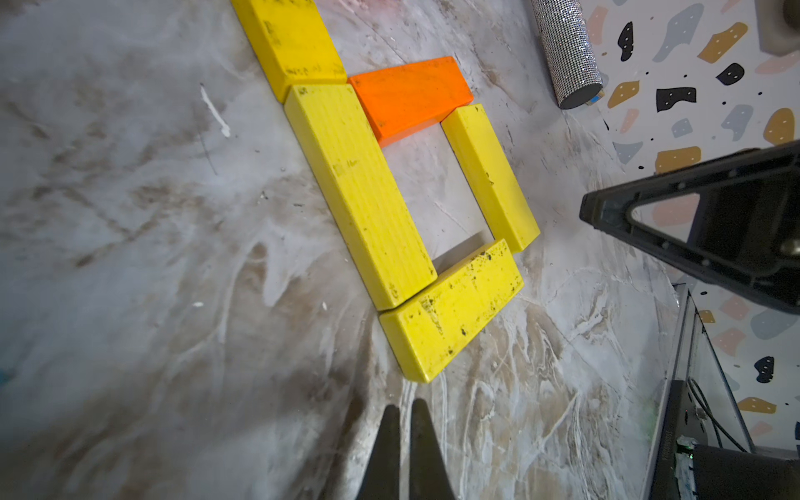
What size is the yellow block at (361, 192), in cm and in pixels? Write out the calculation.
True size ~ 8.7 cm
Edge pixels: (312, 85), (410, 296)
Apparent size = sqrt((410 - 312)**2 + (296 - 85)**2) = 233 px
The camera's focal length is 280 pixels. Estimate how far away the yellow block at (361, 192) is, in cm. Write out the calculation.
Distance from the camera = focal length * true size / apparent size = 280 * 8.7 / 233 = 10.5 cm
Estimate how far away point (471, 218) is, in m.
0.172
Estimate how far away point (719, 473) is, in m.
0.223
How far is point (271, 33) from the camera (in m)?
0.104
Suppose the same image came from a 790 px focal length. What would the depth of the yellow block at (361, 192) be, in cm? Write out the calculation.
Distance from the camera = focal length * true size / apparent size = 790 * 8.7 / 233 = 29.5 cm
